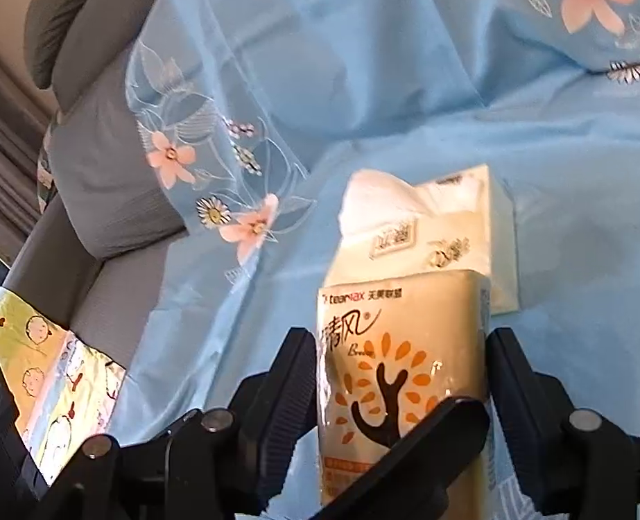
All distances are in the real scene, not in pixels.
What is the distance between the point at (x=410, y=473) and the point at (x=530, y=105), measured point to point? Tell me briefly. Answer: ~35.3 centimetres
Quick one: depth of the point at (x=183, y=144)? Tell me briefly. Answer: 58.4 centimetres from the camera.
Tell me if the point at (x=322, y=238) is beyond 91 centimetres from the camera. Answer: No
